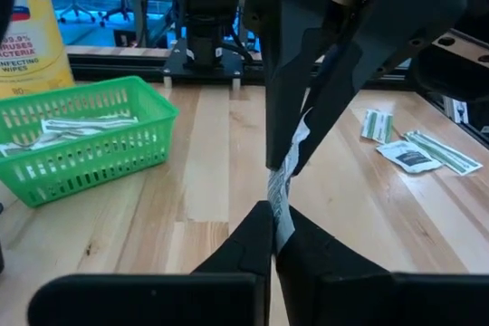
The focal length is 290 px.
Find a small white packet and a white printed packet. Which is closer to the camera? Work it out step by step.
Small white packet: at (402, 152), depth ≈ 34.0 cm
White printed packet: at (378, 123), depth ≈ 39.6 cm
Compare the depths: 34.0 < 39.6
Closer: small white packet
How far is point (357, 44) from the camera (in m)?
0.113
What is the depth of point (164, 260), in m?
0.214
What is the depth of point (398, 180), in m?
0.302
